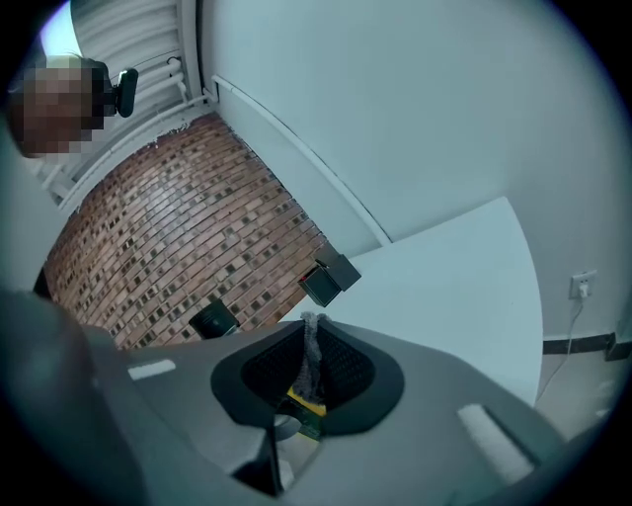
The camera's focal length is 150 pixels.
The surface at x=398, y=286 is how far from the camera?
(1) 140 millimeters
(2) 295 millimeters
(2) 295 millimeters
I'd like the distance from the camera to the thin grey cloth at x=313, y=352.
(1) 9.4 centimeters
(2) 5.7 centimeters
(1) 9.4 centimeters
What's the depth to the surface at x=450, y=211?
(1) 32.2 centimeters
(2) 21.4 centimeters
(1) 32.2 centimeters
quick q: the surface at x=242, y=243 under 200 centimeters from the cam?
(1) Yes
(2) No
(1) Yes
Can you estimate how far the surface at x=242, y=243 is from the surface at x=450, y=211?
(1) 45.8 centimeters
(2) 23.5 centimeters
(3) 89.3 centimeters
(3) 89.3 centimeters
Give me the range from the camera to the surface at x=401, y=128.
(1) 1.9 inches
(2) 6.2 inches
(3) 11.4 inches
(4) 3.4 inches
(3) 11.4 inches
